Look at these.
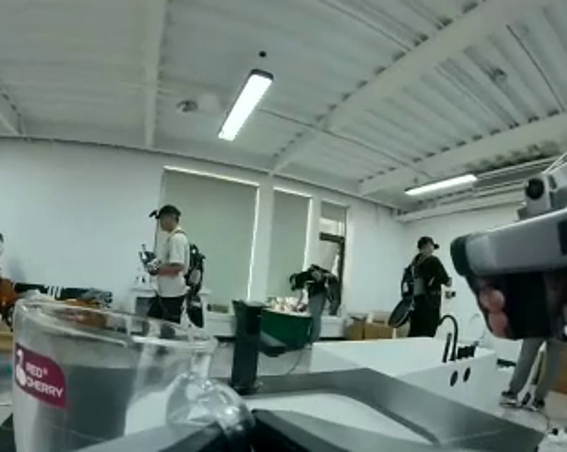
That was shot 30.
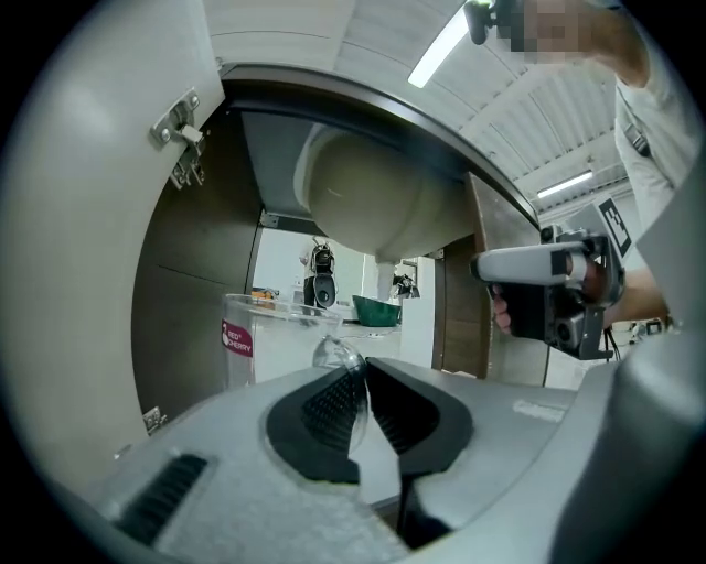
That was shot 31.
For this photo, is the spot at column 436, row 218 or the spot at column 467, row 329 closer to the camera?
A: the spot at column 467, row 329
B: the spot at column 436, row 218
B
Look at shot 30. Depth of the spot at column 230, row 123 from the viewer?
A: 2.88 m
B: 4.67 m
A
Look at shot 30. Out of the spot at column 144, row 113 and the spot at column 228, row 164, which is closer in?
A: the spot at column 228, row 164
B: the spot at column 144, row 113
B
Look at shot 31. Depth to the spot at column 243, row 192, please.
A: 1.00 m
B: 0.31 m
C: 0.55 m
B
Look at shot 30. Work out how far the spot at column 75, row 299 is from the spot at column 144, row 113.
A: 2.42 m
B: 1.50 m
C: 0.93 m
A
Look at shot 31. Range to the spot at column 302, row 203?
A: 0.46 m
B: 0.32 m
A
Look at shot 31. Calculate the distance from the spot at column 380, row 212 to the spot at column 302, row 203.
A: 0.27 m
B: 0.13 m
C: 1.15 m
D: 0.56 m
A
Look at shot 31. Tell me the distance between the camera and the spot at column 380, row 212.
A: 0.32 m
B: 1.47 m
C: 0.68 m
A
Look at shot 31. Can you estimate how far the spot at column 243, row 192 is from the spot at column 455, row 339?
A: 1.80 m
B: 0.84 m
B
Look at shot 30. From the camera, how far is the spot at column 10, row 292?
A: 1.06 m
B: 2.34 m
B
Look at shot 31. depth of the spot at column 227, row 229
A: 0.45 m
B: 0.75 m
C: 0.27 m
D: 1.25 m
C
